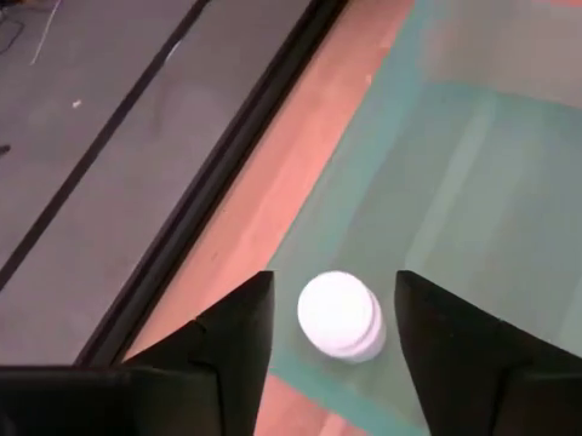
**Question:** How far off is the basket floor at (518, 207) from whoever took this picture? No need to be exact.
**Answer:** 10 inches

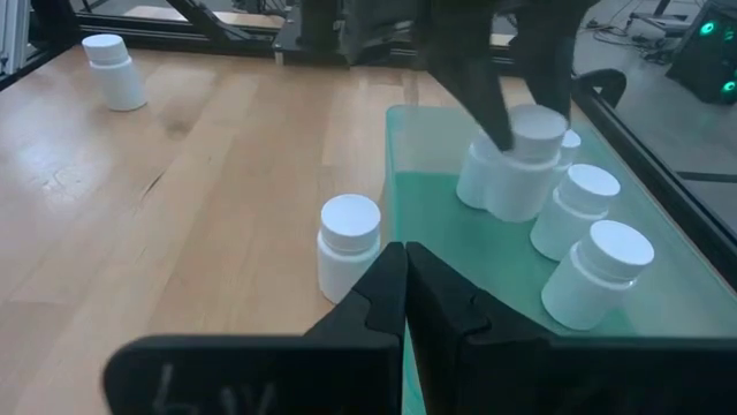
**Question:** How far off is the point at (296, 119) from whoever took this picture? No need to be exact.
**Answer:** 16 inches

